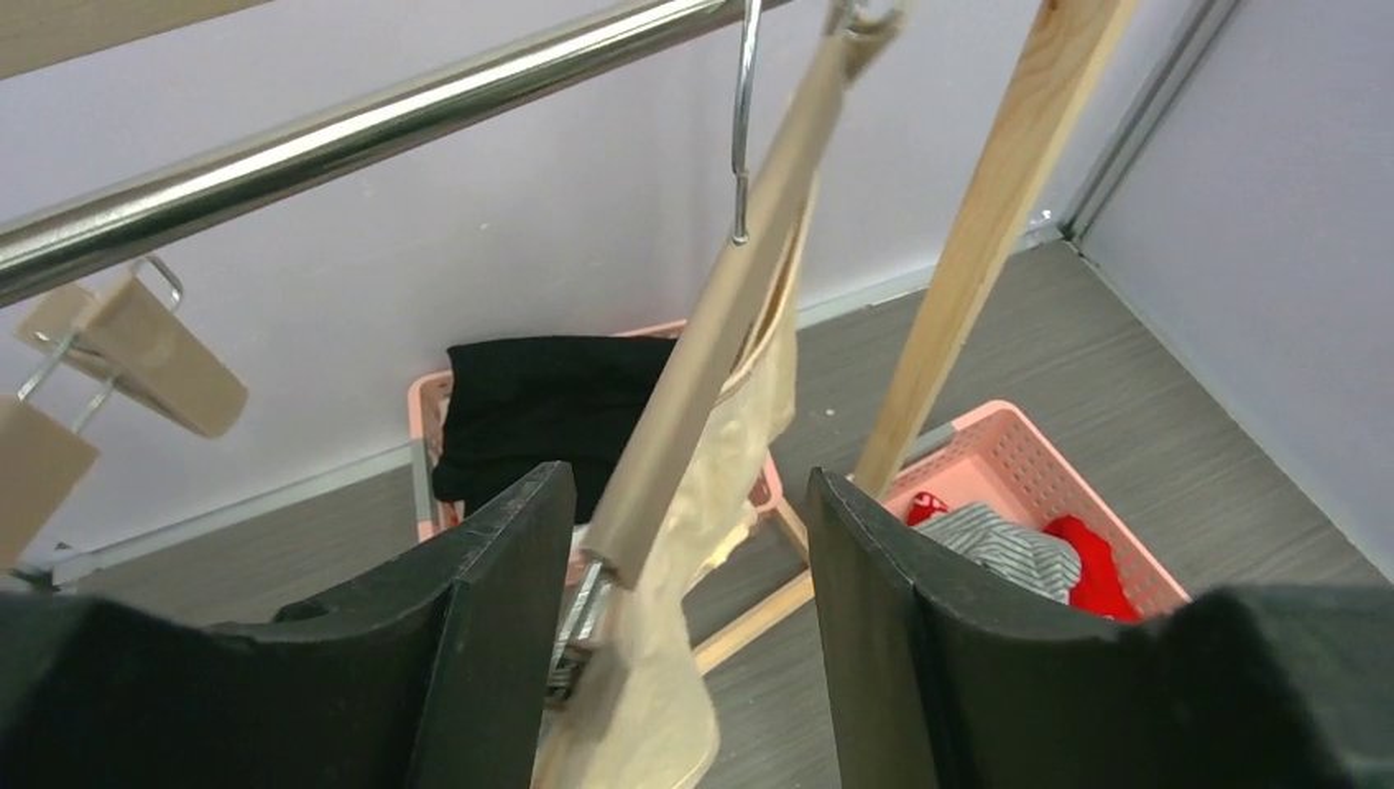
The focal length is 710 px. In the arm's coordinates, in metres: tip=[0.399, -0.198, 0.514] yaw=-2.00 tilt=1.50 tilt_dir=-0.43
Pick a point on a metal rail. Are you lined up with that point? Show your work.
Metal rail: at (89, 234)
Going straight down, the gripper lands: below the picture
Offset right in the picture ≈ -0.085 m
Offset up in the picture ≈ 0.004 m
Picture right, in the arm's axes = (cos(yaw), sin(yaw)) = (cos(-2.00), sin(-2.00)) = (-0.416, -0.909)
Picture up, in the arm's axes = (-sin(yaw), cos(yaw)) = (0.909, -0.416)
Move = offset right × picture right + offset up × picture up = -0.085 × (-0.416, -0.909) + 0.004 × (0.909, -0.416) = (0.039, 0.076) m
New position = tip + move = (0.399, -0.198) + (0.039, 0.076) = (0.438, -0.122) m
Length of the move = √(0.039² + 0.076²) = 0.085 m
Lined up (within 0.02 m)? 0.085 ≥ 0.02, so no
